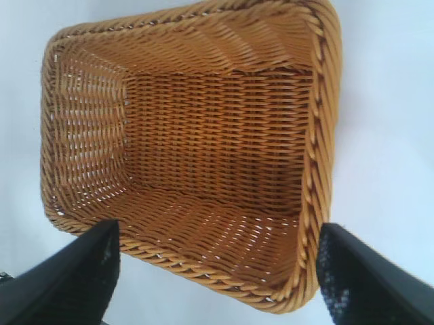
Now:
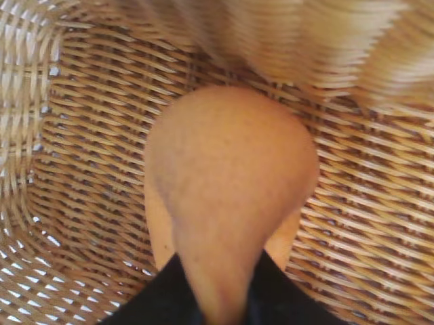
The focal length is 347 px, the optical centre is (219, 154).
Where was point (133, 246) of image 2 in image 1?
[172, 175]
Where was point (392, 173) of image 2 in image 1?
[268, 98]
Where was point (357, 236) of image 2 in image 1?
[261, 134]
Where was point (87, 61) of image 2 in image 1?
[137, 93]
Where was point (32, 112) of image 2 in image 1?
[120, 124]
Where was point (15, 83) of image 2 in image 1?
[110, 112]
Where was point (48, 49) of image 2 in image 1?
[121, 93]
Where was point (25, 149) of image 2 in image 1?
[120, 143]
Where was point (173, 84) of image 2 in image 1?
[172, 90]
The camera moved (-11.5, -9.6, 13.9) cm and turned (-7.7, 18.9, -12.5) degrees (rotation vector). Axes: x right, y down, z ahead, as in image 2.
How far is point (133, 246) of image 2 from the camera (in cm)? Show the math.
In image 1: (172, 175)
Lens distortion: small
Without the rotation = (172, 175) rotated by (7.7, -18.9, 12.5) degrees = (47, 103)
Parallax in y = 103 - 246 = -143 px
Pixels from centre = 103 - 154 = -51 px
Depth = (focal length * move down - pixels from centre * move ahead) / parallax = (347 * (-9.6) - (-51) * 13.9) / (-143) = (-3331.2 - (-708.9)) / (-143) = -2622.3 / (-143) = 18.3 cm
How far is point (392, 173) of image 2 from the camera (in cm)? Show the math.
In image 1: (268, 98)
Lens distortion: small
Without the rotation = (268, 98) rotated by (7.7, -18.9, 12.5) degrees = (170, 48)
Parallax in x = 170 - 392 = -222 px
Pixels from centre = 170 - 219 = -49 px
Depth = (focal length * move right - pixels from centre * move ahead) / parallax = (347 * (-11.5) - (-49) * 13.9) / (-222) = (-3990.5 - (-681.1)) / (-222) = -3309.4 / (-222) = 14.9 cm
